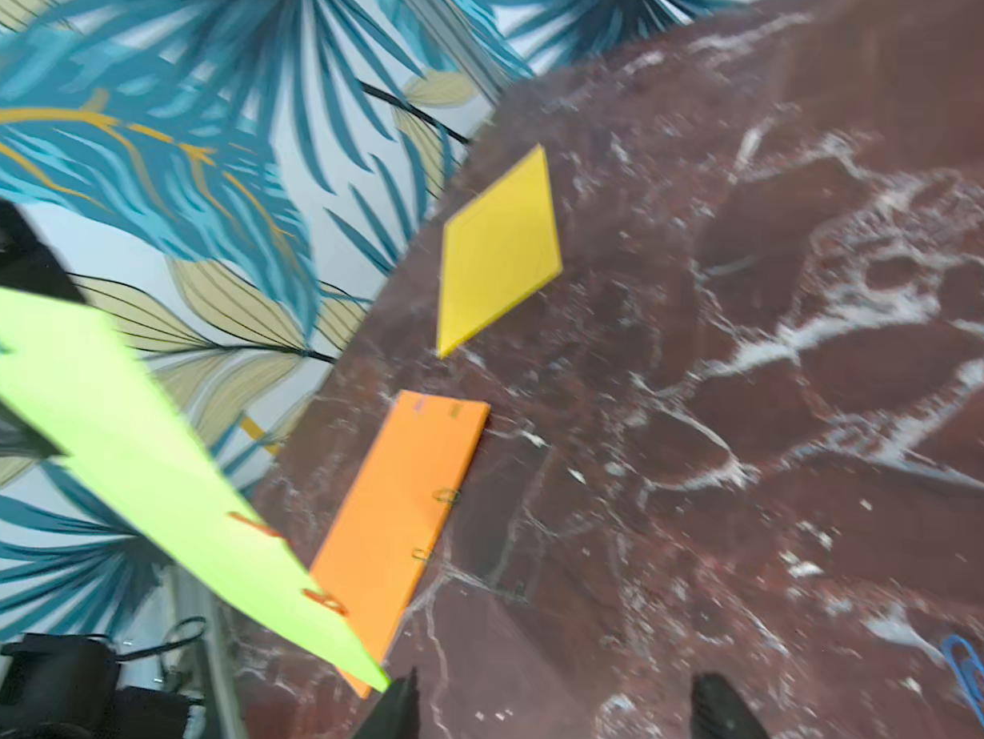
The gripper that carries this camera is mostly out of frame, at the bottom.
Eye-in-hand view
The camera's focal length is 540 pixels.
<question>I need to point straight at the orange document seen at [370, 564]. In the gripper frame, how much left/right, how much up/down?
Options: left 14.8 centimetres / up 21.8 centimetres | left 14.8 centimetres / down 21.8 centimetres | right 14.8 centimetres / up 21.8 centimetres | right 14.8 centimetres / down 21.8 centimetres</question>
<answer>left 14.8 centimetres / down 21.8 centimetres</answer>
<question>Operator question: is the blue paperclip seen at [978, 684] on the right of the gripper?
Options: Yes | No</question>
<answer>Yes</answer>
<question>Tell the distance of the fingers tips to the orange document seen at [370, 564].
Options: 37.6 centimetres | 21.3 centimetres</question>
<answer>37.6 centimetres</answer>
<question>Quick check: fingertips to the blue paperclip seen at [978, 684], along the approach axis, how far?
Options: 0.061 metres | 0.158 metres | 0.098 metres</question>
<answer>0.061 metres</answer>
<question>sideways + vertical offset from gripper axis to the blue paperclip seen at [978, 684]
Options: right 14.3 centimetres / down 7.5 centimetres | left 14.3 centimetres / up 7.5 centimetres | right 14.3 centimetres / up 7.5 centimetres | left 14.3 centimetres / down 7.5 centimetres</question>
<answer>right 14.3 centimetres / down 7.5 centimetres</answer>
